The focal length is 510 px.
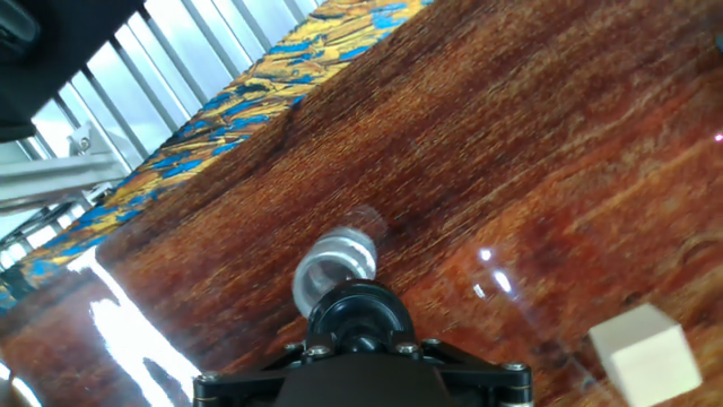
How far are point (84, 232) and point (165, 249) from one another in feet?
0.254

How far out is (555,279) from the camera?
48.7cm

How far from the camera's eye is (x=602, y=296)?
1.599ft

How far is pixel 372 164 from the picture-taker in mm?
480

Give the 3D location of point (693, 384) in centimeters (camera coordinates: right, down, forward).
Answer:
(27.8, 14.8, 43.3)

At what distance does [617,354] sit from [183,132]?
1.409 feet

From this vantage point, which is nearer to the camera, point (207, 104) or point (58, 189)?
point (58, 189)

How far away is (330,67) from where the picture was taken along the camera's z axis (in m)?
0.468

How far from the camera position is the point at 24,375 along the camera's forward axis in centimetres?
53.8

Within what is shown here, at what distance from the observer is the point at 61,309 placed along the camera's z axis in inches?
20.54

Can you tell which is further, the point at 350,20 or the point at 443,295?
the point at 443,295

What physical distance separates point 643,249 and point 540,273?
0.096m

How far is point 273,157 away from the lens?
1.587ft

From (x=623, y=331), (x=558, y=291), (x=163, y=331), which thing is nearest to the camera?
(x=623, y=331)

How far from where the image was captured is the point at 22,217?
0.503 meters

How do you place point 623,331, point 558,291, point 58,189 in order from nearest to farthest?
point 58,189
point 623,331
point 558,291

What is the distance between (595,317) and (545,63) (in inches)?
9.56

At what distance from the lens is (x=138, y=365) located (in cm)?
52.8

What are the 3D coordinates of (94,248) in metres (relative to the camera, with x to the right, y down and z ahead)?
(-0.269, 0.037, 0.508)

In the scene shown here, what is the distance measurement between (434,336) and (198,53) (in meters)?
0.351

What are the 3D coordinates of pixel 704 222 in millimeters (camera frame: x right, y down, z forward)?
(311, 10, 470)

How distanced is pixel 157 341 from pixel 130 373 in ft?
0.156

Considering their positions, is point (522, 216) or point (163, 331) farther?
point (163, 331)
